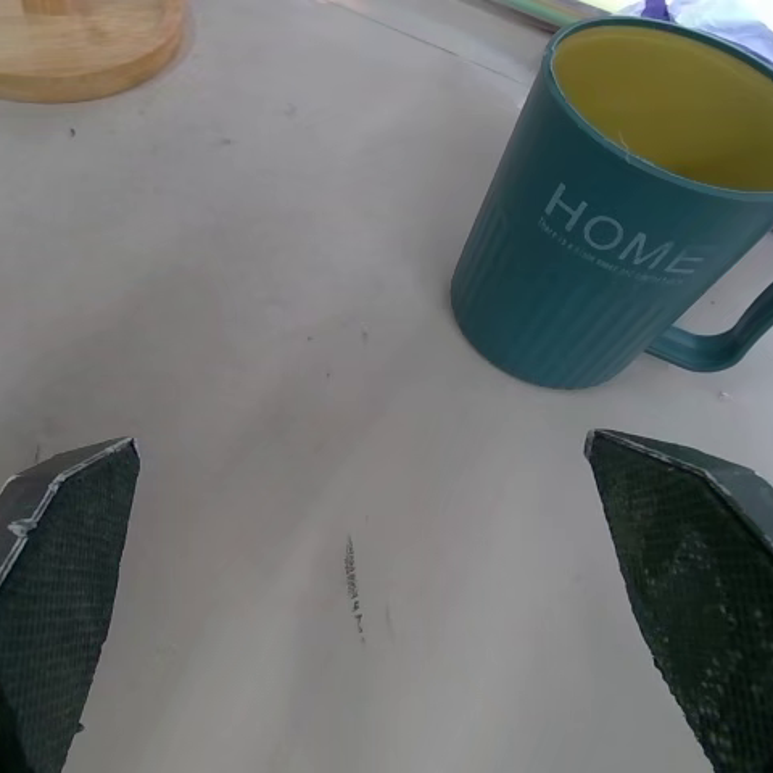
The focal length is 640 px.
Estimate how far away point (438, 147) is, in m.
0.28
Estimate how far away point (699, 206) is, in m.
0.14
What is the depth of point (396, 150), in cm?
27.5
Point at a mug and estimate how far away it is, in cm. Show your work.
Position in the image: (630, 243)
Opposite edges: (501, 159), (740, 260)
Apparent span = √((740 − 501)² + (260 − 159)²) = 259 px
Physical span ≈ 6.6 cm
Distance from the camera = focal length × physical span / apparent span = 640 × 6.6 / 259 = 16.3 cm
